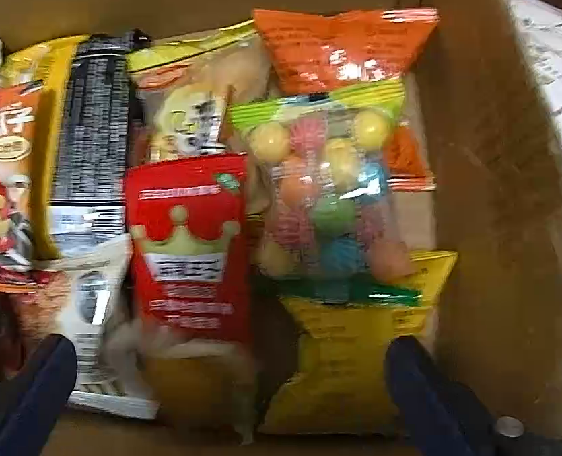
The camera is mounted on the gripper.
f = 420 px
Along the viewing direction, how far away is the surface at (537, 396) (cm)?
10.4cm
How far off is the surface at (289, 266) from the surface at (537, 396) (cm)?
10.4cm
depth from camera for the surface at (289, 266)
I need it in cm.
16.2cm
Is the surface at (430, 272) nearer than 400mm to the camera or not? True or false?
true
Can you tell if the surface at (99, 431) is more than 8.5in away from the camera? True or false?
false
